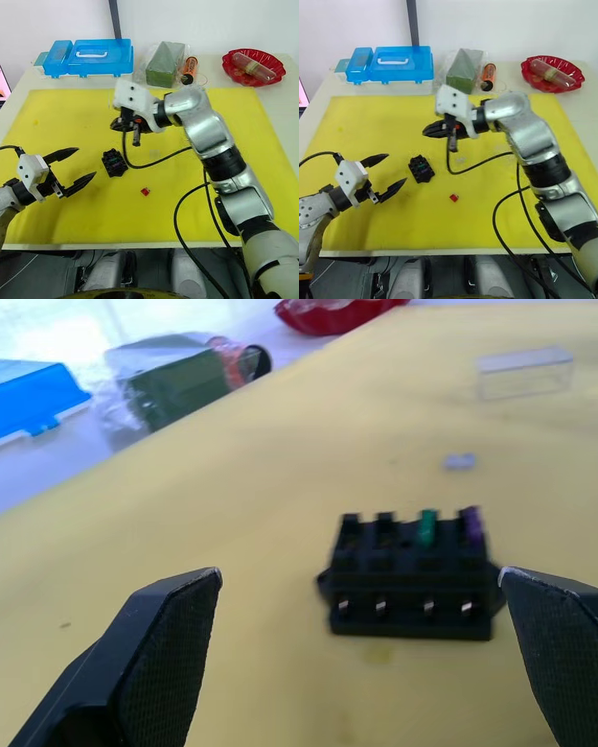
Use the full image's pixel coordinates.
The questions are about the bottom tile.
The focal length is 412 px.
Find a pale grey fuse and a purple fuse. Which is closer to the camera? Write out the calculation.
Pale grey fuse: pixel (460, 460), depth: about 25.7 cm
Purple fuse: pixel (468, 520), depth: about 16.5 cm
Compare the depths: 16.5 < 25.7
Closer: purple fuse
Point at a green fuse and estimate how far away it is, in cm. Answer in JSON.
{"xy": [428, 525], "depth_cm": 16.5}
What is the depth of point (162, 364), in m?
0.476
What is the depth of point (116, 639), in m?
0.065
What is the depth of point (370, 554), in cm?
16.7
